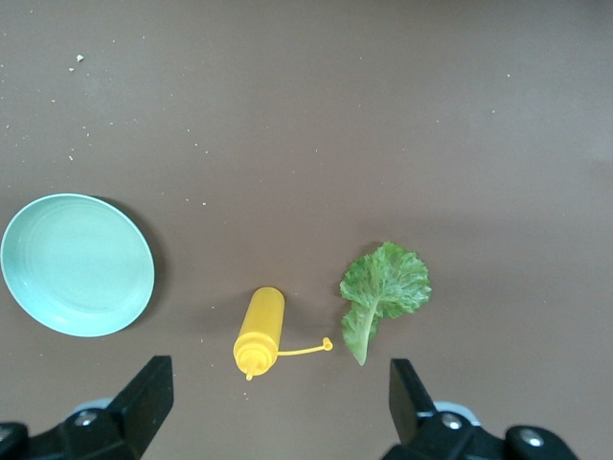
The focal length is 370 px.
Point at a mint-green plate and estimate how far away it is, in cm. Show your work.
Location: (78, 261)
Endpoints: (22, 209), (133, 320)
Apparent size = sqrt((133 - 22)^2 + (320 - 209)^2) = 157 px
Real size ≈ 19.9 cm
Distance = focal length * real size / apparent size = 370 * 19.9 / 157 = 46.9 cm
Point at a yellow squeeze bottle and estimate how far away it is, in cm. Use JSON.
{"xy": [256, 345], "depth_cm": 38.1}
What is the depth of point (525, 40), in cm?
45.7
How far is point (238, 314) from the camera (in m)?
0.53
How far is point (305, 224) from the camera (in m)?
0.50
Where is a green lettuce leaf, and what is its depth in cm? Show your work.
Location: (386, 283)
Endpoints: (343, 328), (415, 256)
Apparent size = sqrt((415 - 343)^2 + (328 - 256)^2) = 102 px
Real size ≈ 14.2 cm
Distance = focal length * real size / apparent size = 370 * 14.2 / 102 = 51.5 cm
